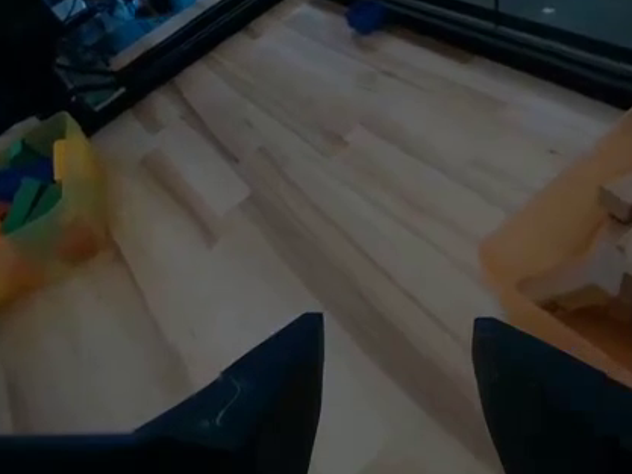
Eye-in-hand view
please estimate depth for point 100,220
(Unit: metres) Roughly is fine. Number only.
0.52

please estimate depth for point 420,121
(Unit: metres) Roughly is fine. Number only.
0.45

please estimate depth for point 366,299
(Unit: metres) Roughly is fine. Number only.
0.35

please estimate depth for point 444,286
(Unit: metres) Roughly is fine. Number only.
0.33

please estimate depth for point 58,355
(Unit: metres) Roughly is fine. Number only.
0.44

please estimate depth for point 470,46
(Unit: metres) Roughly is fine. Number only.
0.48

